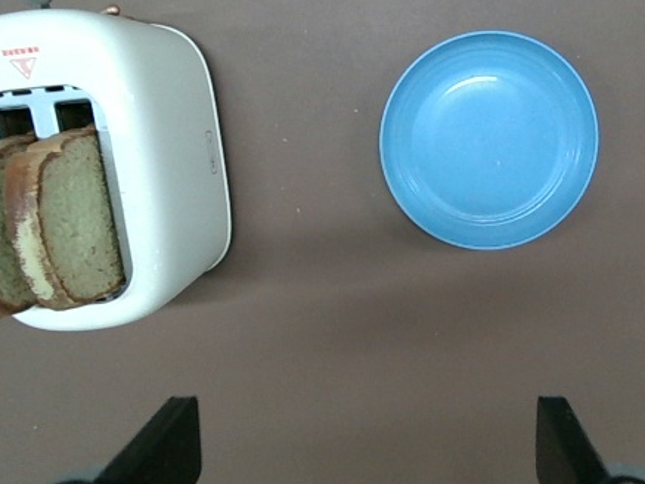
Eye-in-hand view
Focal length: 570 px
[request] Nudging the toaster sideways with fingers on its right side in the camera's view: away from the gripper or toward the gripper?
[reply] away from the gripper
[request] Would a rule saying the gripper must be to the right of the toaster, in the camera's view, be satisfied?
[reply] yes
